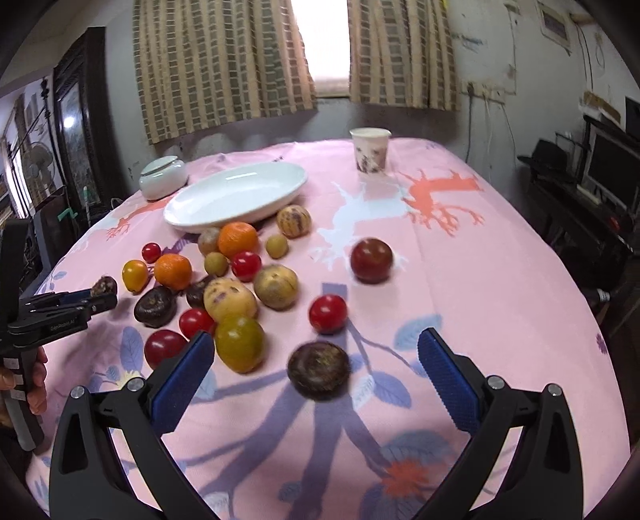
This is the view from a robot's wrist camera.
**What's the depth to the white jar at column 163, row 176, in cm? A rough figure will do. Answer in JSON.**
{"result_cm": 49}

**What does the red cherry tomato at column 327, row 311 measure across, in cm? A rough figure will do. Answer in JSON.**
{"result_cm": 3}

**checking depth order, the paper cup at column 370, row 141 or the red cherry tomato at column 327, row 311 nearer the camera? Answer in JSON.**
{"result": "red cherry tomato"}

